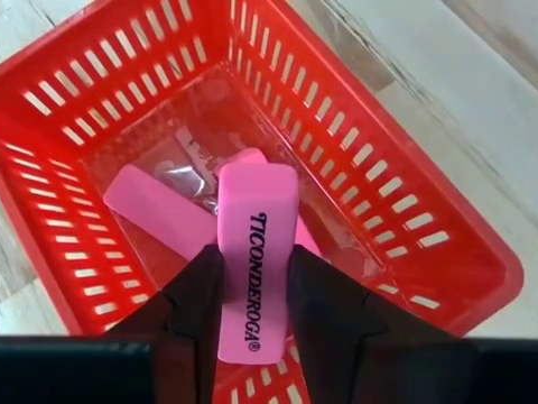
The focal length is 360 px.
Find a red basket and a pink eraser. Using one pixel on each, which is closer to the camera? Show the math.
Red basket: at (27, 95), depth ≈ 13.9 cm
Pink eraser: at (252, 271), depth ≈ 9.3 cm
Comparison: 9.3 < 13.9
Answer: pink eraser
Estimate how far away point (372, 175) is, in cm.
12.5
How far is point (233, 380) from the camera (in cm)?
14.3
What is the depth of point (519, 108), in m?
0.162
